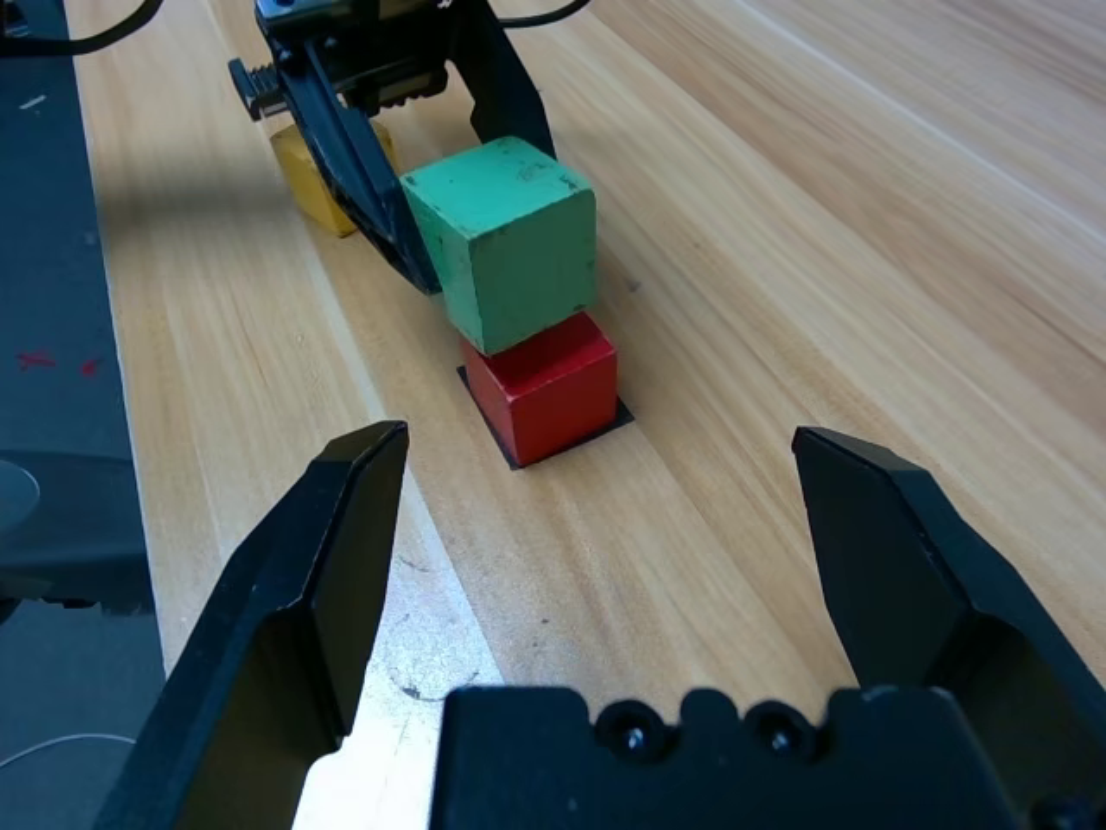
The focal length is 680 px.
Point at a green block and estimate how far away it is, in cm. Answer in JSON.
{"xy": [510, 215], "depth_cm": 17.4}
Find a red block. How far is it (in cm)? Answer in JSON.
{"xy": [550, 384], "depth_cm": 21.3}
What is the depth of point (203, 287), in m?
0.304
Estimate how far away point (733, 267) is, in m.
0.287
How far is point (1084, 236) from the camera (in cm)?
27.4
